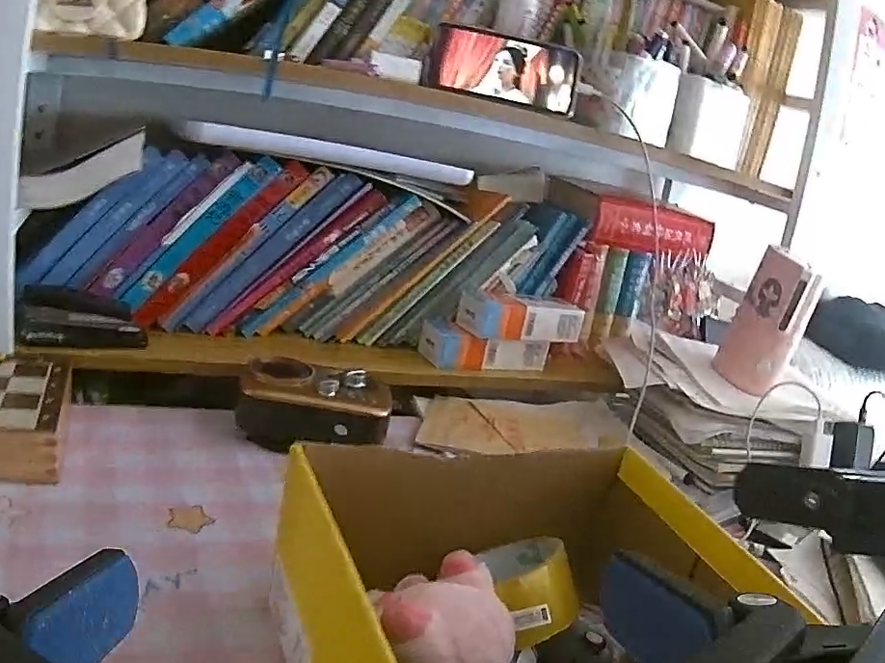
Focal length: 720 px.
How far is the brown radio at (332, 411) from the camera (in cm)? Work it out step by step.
Real size ~ 13.0 cm
Edges: (239, 397), (389, 420)
Size in the image = sqrt((389 - 239)**2 + (420 - 397)**2) = 152 px
Distance = focal length * real size / size in the image = 720 * 13.0 / 152 = 61.6 cm
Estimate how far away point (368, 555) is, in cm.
43.8
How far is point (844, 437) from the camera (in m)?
0.690
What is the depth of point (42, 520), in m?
0.467
